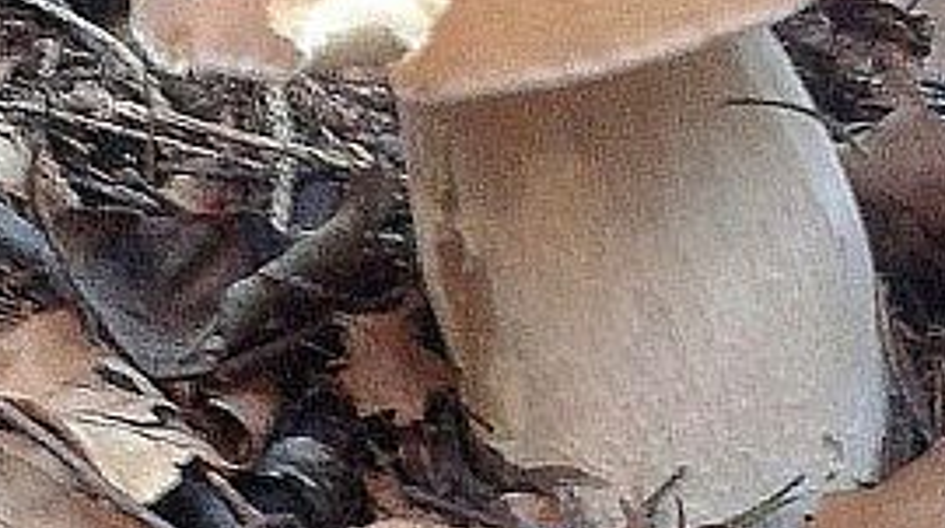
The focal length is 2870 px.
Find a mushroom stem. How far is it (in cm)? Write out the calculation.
Pixel: (656, 288)
Edges: (495, 96), (831, 487)
Apparent span = √((831 - 495)² + (487 - 96)²) = 516 px
Actual span ≈ 6.7 cm
Depth = focal length × actual span / apparent span = 2870 × 6.7 / 516 = 37.3 cm
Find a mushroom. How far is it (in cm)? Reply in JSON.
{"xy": [596, 61], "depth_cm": 31.9}
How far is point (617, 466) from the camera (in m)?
0.375
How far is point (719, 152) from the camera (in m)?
0.370
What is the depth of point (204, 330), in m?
0.391
